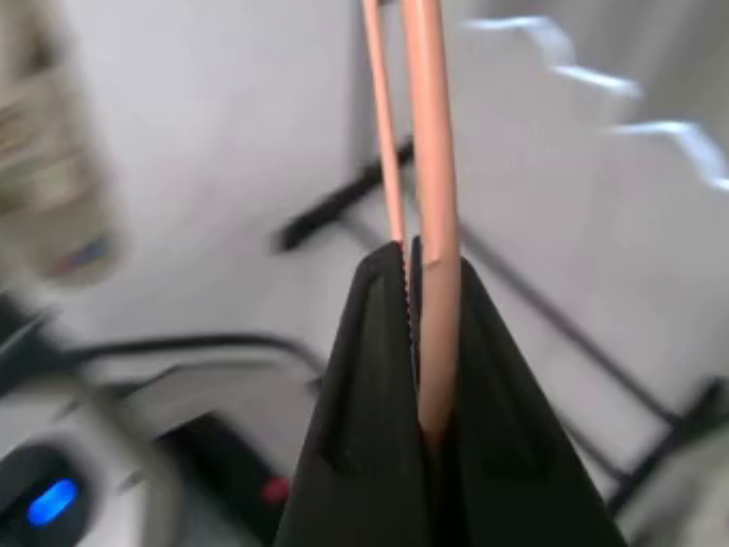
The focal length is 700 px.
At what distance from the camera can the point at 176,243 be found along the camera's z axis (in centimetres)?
130.0

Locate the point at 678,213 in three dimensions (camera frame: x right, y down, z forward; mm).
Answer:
(618, -118, 1372)

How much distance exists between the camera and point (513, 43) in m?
1.559

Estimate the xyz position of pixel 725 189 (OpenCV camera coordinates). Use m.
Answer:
(0.723, -0.168, 1.395)

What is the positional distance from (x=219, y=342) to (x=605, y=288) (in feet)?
2.336

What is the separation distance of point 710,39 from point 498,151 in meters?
0.430

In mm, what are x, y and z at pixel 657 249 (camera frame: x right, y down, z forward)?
(560, -45, 1333)

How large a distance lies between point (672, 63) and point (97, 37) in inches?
47.60

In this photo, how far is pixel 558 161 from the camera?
55.96 inches

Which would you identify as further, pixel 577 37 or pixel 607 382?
pixel 577 37

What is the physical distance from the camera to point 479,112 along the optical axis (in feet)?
4.821

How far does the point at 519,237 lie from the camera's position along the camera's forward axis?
52.54 inches

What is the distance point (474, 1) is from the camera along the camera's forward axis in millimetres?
1606

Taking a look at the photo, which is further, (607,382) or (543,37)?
(543,37)

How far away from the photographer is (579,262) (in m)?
1.314

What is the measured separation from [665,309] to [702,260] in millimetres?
138

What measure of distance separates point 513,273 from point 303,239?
0.396m

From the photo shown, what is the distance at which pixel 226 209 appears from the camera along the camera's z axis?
133.8cm

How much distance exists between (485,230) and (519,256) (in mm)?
82

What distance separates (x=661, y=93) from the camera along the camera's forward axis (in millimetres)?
1416
